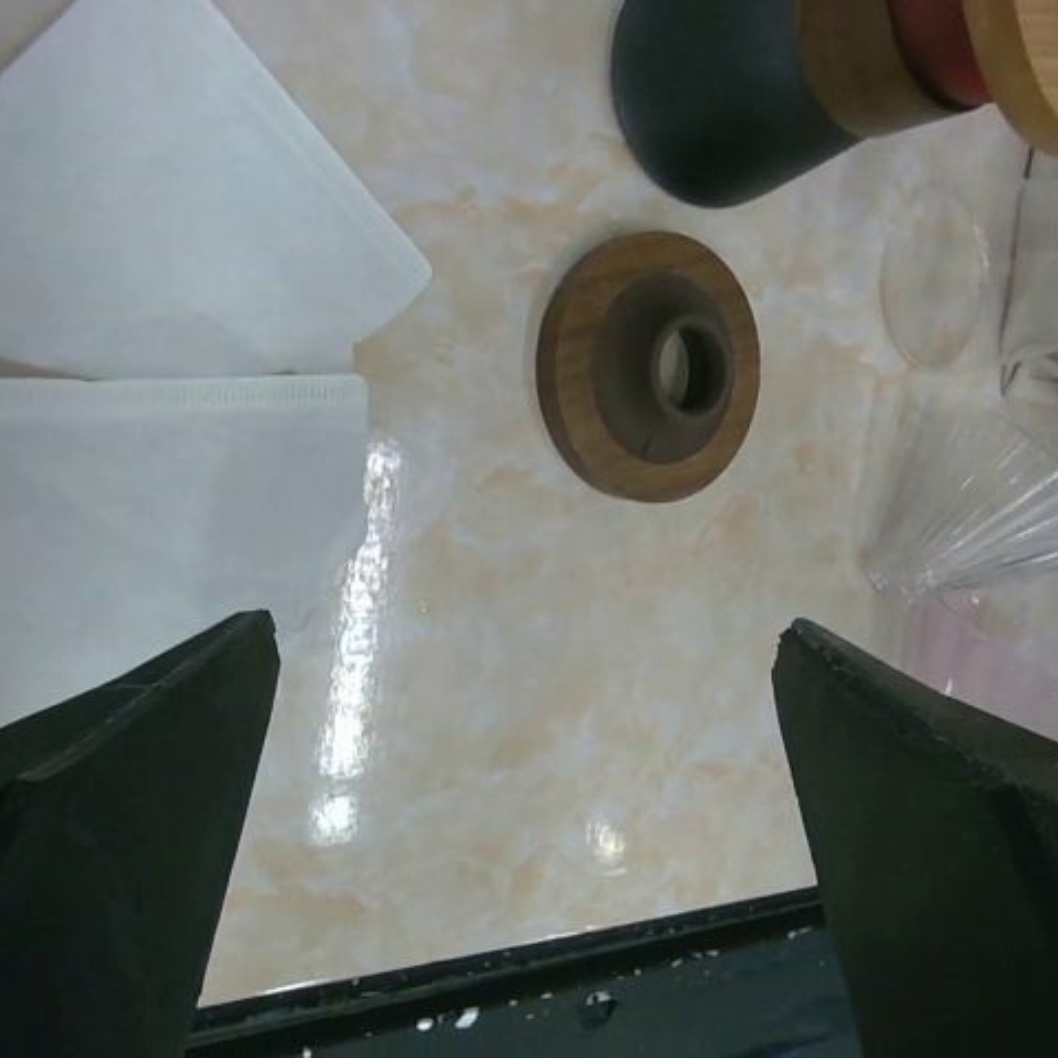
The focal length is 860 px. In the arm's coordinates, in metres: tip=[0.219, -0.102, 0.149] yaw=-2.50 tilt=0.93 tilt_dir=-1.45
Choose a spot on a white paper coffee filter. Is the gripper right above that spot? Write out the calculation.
White paper coffee filter: pixel (117, 516)
Spot straight below the gripper: (283, 559)
Gap right in the picture ≈ -0.046 m
Gap up in the picture ≈ 0.015 m
Picture right, in the arm's axes = (cos(yaw), sin(yaw)) = (cos(-2.50), sin(-2.50)) = (-0.801, -0.598)
Picture up, in the arm's axes = (-sin(yaw), cos(yaw)) = (0.598, -0.801)
Move = gap right × picture right + gap up × picture up = -0.046 × (-0.801, -0.598) + 0.015 × (0.598, -0.801) = (0.046, 0.015) m
New position = tip + move = (0.219, -0.102) + (0.046, 0.015) = (0.265, -0.087) m
Length of the move = √(0.046² + 0.015²) = 0.048 m
Lined up (within 0.02 m)? 0.048 ≥ 0.02, so no
